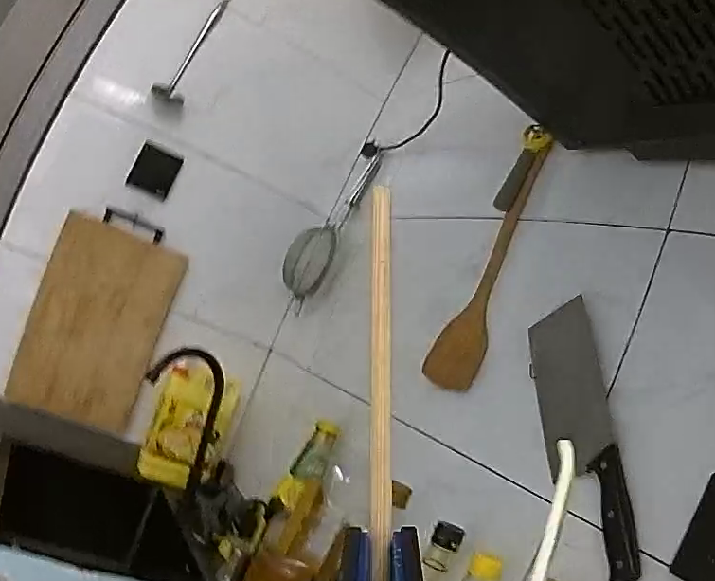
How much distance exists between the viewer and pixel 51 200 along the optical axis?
0.98m

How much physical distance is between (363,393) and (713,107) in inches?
24.06

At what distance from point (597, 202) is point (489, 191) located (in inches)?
8.03

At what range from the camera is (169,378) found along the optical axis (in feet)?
3.54

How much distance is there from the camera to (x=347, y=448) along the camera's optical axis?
833mm

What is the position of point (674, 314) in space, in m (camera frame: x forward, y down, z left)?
(0.491, 0.012, -0.295)

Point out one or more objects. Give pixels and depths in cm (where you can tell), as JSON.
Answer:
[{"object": "white tiled wall", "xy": [713, 336], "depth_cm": 44.7}, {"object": "single wooden chopstick", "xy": [382, 374]}]

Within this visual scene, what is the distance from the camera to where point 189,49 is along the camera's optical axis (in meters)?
1.06

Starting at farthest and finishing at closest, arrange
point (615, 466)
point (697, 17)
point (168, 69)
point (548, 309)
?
point (168, 69), point (548, 309), point (615, 466), point (697, 17)

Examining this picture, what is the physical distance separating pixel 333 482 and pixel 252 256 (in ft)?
1.97

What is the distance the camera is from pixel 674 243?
52.5 cm

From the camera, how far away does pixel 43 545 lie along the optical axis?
0.88 m

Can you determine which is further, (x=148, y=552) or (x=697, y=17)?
(x=148, y=552)

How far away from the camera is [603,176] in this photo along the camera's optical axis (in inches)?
25.31

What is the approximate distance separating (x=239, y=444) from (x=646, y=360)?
86.8 cm

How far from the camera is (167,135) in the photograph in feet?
3.49

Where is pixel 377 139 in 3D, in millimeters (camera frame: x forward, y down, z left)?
(1222, -323, -40)

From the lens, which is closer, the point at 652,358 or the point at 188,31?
the point at 652,358
